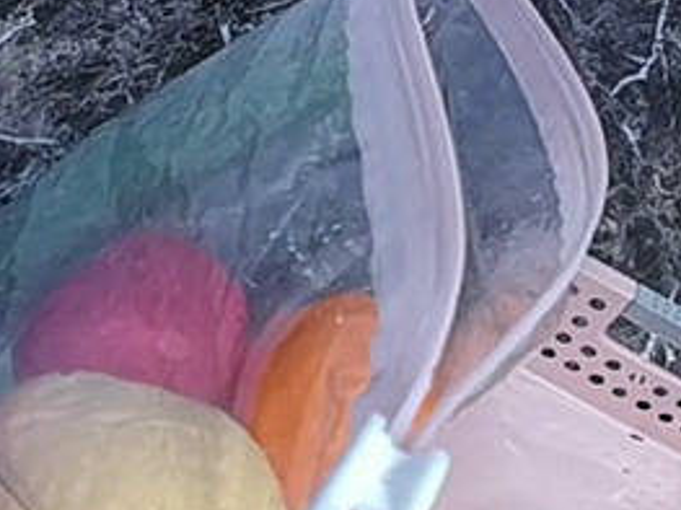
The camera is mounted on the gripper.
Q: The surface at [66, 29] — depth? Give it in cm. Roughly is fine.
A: 48 centimeters
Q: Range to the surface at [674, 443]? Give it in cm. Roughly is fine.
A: 44 centimeters
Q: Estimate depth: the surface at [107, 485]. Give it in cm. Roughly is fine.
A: 17 centimeters
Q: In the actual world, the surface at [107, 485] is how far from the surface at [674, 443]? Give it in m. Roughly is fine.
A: 0.35 meters
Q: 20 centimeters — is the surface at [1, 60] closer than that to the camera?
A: no
